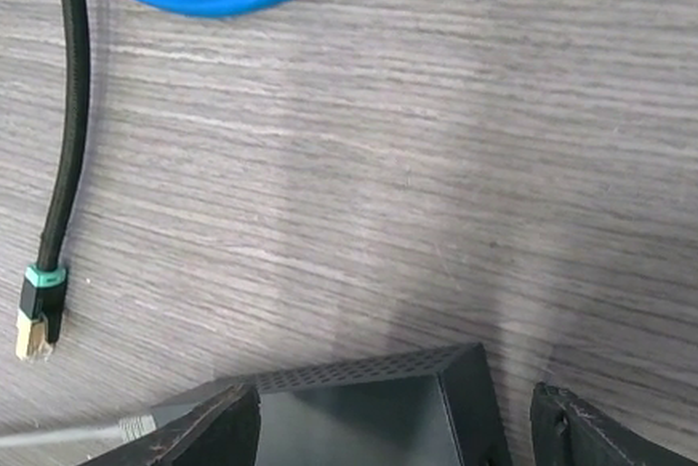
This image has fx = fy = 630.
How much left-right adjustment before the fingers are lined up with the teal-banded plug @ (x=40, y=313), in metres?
0.133 m to the left
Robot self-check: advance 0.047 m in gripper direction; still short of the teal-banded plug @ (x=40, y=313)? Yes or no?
Yes
